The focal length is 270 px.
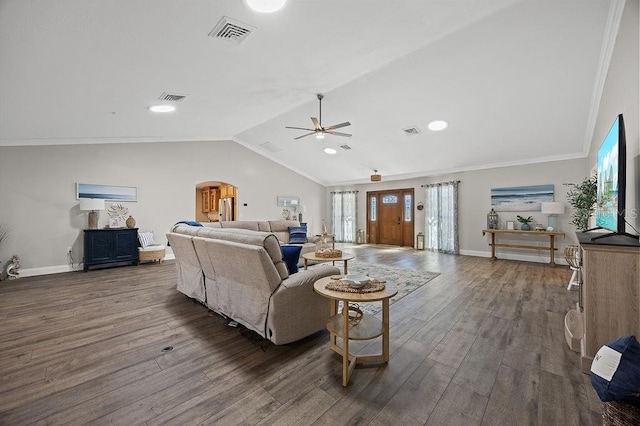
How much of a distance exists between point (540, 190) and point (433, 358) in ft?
19.7

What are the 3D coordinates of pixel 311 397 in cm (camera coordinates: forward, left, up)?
(174, 6, -120)

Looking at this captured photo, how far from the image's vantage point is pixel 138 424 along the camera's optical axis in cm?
152

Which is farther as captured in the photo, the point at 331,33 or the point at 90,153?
the point at 90,153

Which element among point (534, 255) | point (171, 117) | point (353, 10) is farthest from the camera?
point (534, 255)

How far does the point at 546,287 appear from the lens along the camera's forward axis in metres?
4.20

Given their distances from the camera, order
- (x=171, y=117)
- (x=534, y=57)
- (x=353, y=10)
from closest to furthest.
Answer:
(x=353, y=10)
(x=534, y=57)
(x=171, y=117)

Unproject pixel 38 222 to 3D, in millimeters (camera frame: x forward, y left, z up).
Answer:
(5191, 5435, -183)

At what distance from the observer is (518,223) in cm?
650

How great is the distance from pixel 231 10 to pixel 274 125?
4.18 metres

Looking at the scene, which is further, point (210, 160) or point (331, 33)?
point (210, 160)

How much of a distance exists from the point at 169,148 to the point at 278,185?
3381 millimetres

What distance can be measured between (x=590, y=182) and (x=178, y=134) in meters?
7.93

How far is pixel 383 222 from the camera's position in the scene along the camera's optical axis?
31.6 feet

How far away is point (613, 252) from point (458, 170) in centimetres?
604

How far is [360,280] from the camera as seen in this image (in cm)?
209

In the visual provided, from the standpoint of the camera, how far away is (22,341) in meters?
2.51

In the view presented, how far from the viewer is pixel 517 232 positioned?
241 inches

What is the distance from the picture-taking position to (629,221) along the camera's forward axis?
2.39 meters

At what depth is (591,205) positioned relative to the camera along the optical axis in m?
4.02

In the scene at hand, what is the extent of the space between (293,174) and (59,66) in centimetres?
699

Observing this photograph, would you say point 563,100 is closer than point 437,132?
Yes

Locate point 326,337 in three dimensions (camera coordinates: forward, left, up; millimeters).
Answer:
(2586, -63, -1197)
